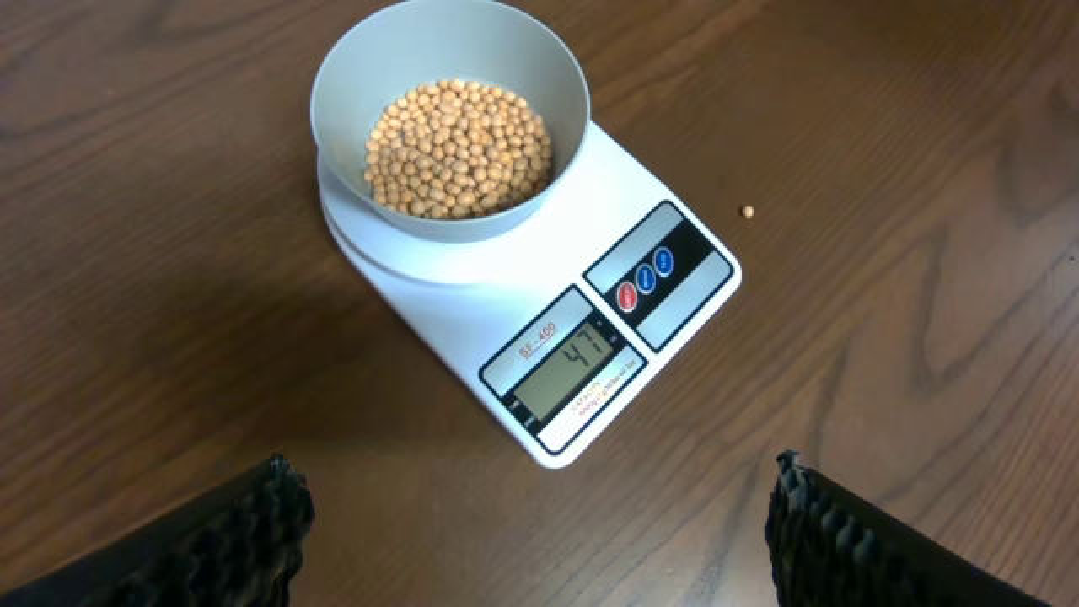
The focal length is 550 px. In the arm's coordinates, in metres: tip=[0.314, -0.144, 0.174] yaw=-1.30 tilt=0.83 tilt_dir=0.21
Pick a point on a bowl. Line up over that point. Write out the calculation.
Bowl: at (429, 41)
Spot straight below the gripper: (515, 509)
Offset right in the picture ≈ -0.052 m
Offset up in the picture ≈ 0.217 m
Picture right, in the arm's axes = (cos(yaw), sin(yaw)) = (cos(-1.30), sin(-1.30)) = (0.267, -0.964)
Picture up, in the arm's axes = (-sin(yaw), cos(yaw)) = (0.964, 0.267)
Move = offset right × picture right + offset up × picture up = -0.052 × (0.267, -0.964) + 0.217 × (0.964, 0.267) = (0.195, 0.108) m
New position = tip + move = (0.314, -0.144) + (0.195, 0.108) = (0.509, -0.036) m
Length of the move = √(0.195² + 0.108²) = 0.223 m
Lined up to begin with (within 0.02 m)? 0.223 ≥ 0.02, so no
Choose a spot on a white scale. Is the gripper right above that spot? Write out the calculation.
White scale: at (557, 309)
Spot straight below the gripper: (515, 509)
Offset right in the picture ≈ 0.018 m
Offset up in the picture ≈ 0.094 m
Picture right, in the arm's axes = (cos(yaw), sin(yaw)) = (cos(-1.30), sin(-1.30)) = (0.267, -0.964)
Picture up, in the arm's axes = (-sin(yaw), cos(yaw)) = (0.964, 0.267)
Move = offset right × picture right + offset up × picture up = 0.018 × (0.267, -0.964) + 0.094 × (0.964, 0.267) = (0.095, 0.008) m
New position = tip + move = (0.314, -0.144) + (0.095, 0.008) = (0.409, -0.136) m
Length of the move = √(0.095² + 0.008²) = 0.095 m
Lined up (within 0.02 m)? 0.095 ≥ 0.02, so no
